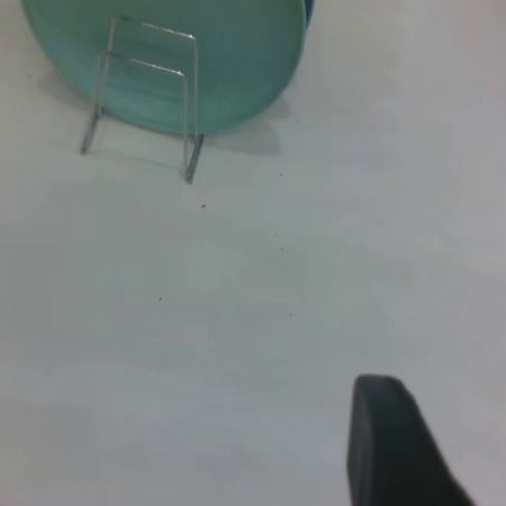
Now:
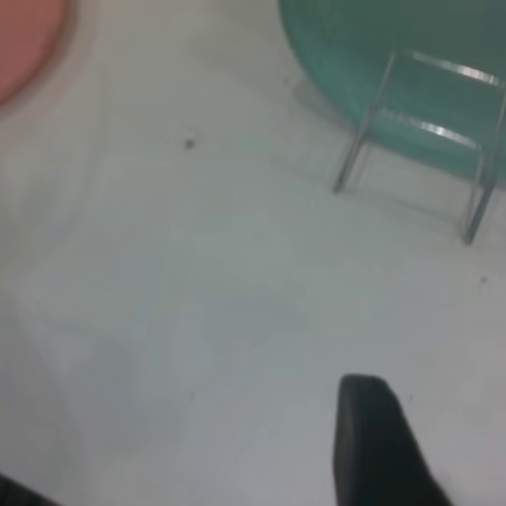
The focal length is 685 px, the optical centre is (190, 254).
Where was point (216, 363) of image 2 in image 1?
out of view
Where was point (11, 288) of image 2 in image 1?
out of view
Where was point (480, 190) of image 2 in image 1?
[192, 144]
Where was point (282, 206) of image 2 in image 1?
[38, 167]
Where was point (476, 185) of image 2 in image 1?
[188, 140]
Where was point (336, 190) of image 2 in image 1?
[82, 152]
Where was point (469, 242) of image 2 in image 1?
[189, 181]
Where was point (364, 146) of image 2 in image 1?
[101, 120]
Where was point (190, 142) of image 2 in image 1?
out of view
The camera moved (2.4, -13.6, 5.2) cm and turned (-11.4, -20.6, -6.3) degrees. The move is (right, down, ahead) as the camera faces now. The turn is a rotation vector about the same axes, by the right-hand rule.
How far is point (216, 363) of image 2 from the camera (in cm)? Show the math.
In image 1: out of view, so can't triangulate
Depth by eye: about 41.4 cm
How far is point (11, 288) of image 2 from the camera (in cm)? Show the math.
In image 1: out of view, so can't triangulate
Depth by eye: about 45.4 cm
